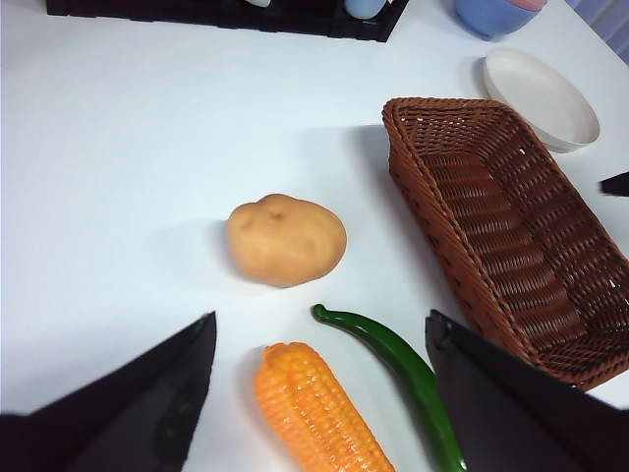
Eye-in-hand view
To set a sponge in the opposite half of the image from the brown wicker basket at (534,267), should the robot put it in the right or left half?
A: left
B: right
A: left
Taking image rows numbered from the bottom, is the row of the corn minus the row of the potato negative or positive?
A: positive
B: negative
B: negative
